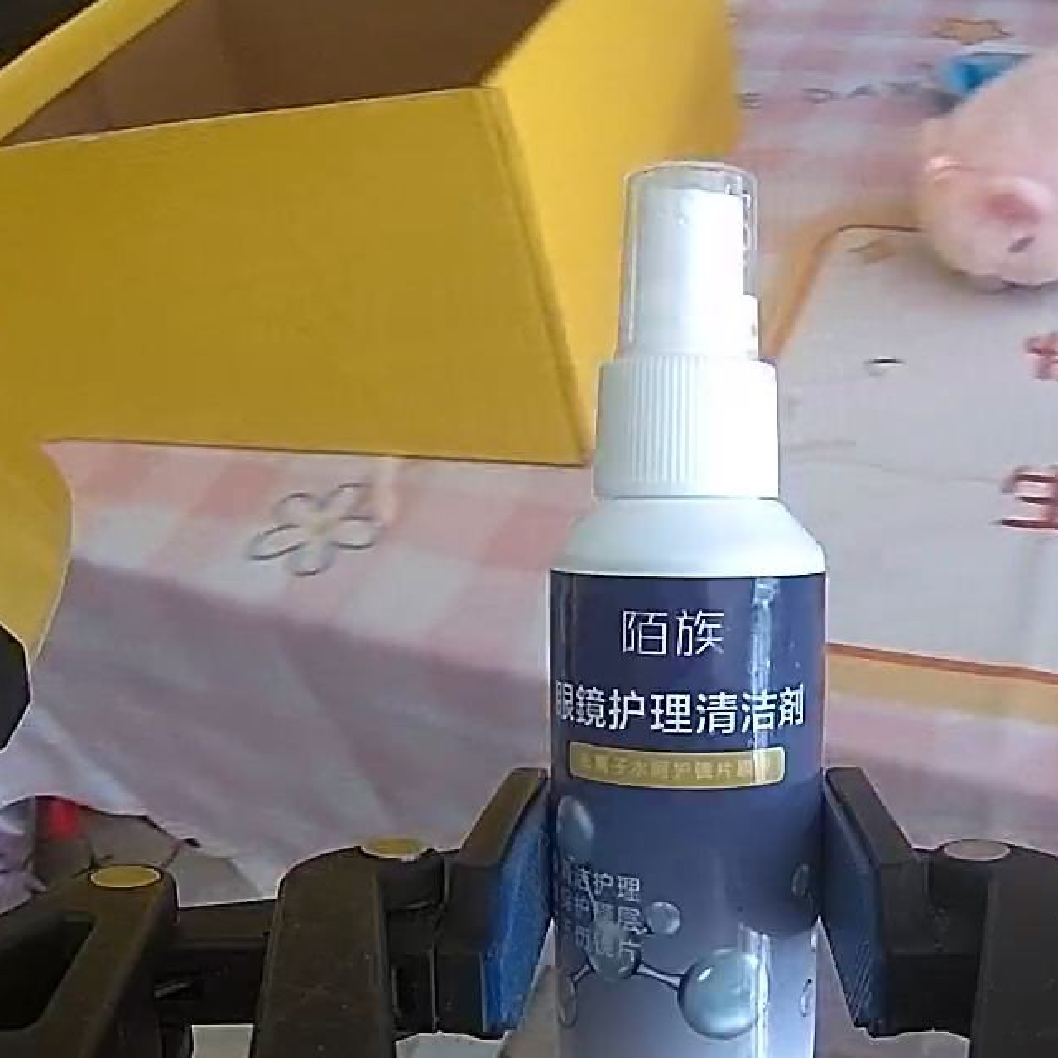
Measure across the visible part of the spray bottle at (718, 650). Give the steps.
Physical span ~ 2.9 cm
Opposite edges: (547, 650), (825, 650)
Span in pixels = 825 - 547 = 278 px
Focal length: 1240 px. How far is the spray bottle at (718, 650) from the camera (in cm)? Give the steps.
Depth = focal length * physical span / span in pixels = 1240 * 2.9 / 278 = 12.9 cm
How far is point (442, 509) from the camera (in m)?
0.349
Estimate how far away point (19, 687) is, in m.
0.142
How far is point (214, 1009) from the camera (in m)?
0.085
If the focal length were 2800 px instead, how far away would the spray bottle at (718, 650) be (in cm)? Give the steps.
Depth = focal length * physical span / span in pixels = 2800 * 2.9 / 278 = 29.2 cm
